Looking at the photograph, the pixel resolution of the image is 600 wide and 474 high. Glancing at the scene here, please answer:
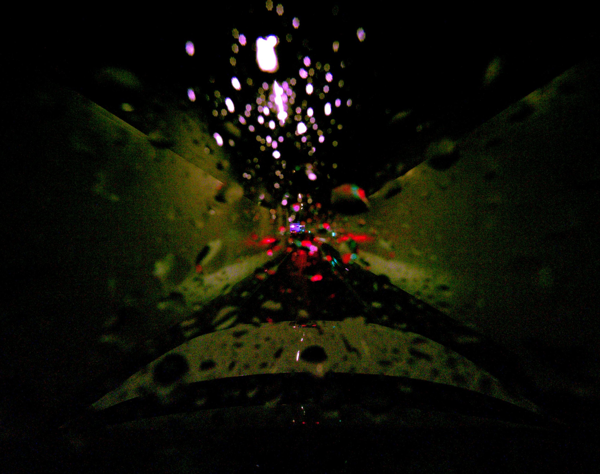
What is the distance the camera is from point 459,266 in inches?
147

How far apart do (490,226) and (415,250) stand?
2248 millimetres

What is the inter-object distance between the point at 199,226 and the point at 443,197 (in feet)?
16.1

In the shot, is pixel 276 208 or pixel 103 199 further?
pixel 276 208

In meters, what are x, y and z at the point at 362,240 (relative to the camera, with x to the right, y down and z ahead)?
(2.65, 0.21, 10.16)

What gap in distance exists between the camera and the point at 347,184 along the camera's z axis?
13.9m

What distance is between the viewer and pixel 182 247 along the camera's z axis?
4.15 m

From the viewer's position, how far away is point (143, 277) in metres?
3.15

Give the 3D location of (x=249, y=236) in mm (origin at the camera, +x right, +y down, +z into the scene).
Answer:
(-2197, 32, 8989)

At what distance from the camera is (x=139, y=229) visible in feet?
10.3

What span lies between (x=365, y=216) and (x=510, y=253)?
698 cm

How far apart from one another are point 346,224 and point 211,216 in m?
10.5

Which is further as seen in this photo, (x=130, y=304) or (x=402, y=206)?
(x=402, y=206)

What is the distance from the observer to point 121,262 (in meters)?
2.82

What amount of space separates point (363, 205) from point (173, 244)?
7.91m

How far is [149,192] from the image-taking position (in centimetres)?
335

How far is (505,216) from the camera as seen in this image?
282cm

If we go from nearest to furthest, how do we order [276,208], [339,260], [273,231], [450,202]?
[450,202]
[339,260]
[273,231]
[276,208]

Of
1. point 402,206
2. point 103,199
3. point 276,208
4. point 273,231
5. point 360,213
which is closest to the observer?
point 103,199

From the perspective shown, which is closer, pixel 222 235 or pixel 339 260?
pixel 222 235

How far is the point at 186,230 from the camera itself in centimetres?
431

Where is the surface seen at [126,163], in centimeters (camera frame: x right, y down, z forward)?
(-232, -93, 293)

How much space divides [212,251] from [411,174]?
16.7ft
